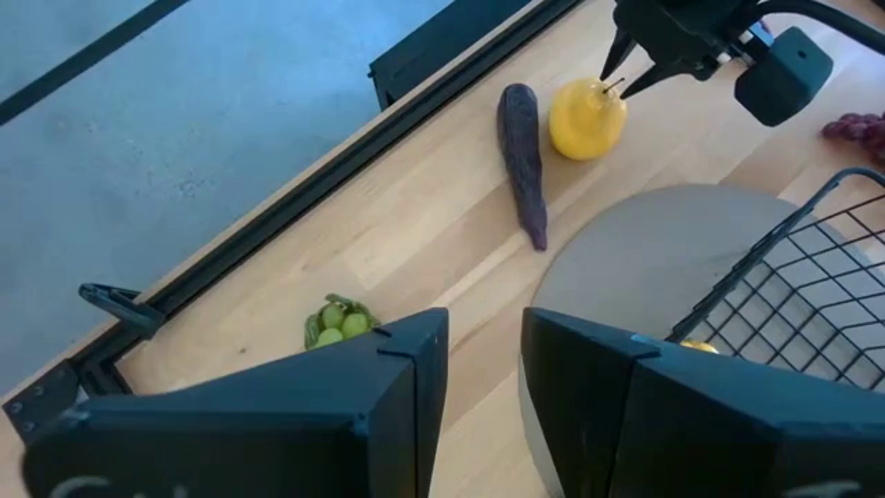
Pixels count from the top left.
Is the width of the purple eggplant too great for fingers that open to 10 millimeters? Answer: yes
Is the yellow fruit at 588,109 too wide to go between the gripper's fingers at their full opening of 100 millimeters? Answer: no
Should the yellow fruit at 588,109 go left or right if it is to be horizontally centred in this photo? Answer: left
